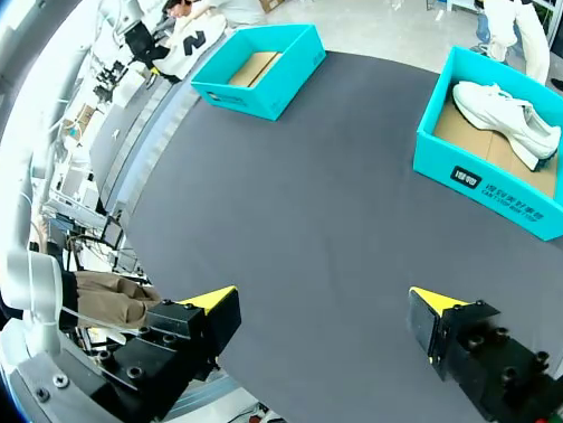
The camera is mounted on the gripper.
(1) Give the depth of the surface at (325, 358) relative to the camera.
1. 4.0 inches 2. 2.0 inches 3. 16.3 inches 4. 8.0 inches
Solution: 3
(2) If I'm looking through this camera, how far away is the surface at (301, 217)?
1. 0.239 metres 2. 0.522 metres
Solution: 2
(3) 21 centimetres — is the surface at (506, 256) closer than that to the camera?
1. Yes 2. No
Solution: 2
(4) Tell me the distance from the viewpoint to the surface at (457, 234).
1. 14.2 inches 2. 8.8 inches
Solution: 1
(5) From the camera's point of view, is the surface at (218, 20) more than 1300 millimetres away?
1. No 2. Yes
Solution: 1
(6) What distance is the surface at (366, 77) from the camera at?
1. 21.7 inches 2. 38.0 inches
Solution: 1
